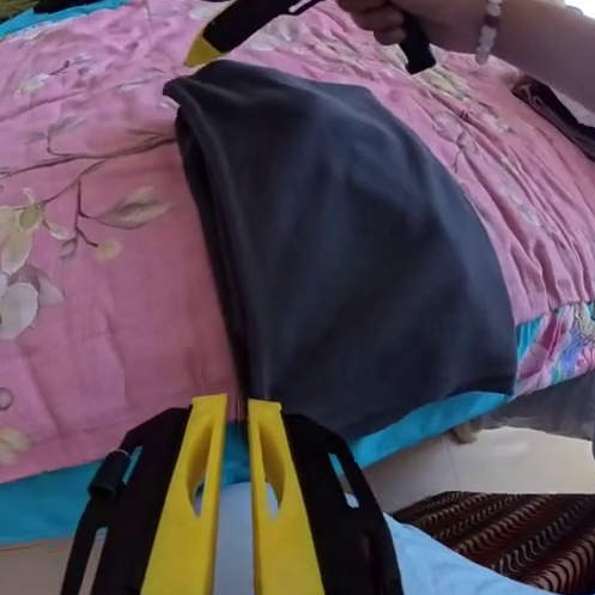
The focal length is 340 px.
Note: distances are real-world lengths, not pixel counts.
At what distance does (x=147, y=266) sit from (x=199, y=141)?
109mm

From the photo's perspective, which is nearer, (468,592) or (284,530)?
(284,530)

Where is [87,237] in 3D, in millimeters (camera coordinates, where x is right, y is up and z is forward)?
(-147, 51, 216)

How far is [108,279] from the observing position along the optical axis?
205 mm

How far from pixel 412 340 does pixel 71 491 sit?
27.1cm

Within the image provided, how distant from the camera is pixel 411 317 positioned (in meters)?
0.243

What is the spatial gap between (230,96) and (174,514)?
0.979 feet

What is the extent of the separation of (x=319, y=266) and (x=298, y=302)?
3.0cm

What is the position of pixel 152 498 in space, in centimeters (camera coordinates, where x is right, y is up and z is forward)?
(-3.4, -4.7, 6.5)

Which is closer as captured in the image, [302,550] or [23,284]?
[302,550]

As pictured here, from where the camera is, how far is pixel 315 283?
227 millimetres

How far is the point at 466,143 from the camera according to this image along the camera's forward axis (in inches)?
16.16

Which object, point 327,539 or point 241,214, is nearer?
point 327,539

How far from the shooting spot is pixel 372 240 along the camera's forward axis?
249 millimetres

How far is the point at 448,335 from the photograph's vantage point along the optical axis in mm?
252

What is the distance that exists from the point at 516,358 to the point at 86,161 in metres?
0.405

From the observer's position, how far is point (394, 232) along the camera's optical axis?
0.831 feet

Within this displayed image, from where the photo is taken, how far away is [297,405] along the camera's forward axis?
20.9cm

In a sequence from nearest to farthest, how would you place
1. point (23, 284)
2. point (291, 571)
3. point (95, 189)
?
1. point (291, 571)
2. point (23, 284)
3. point (95, 189)

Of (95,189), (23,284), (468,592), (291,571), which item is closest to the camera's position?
(291,571)

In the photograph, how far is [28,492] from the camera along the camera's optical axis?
156 mm

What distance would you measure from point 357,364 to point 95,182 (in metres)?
0.245

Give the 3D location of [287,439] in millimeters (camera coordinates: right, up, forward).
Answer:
(-2, -41, 93)
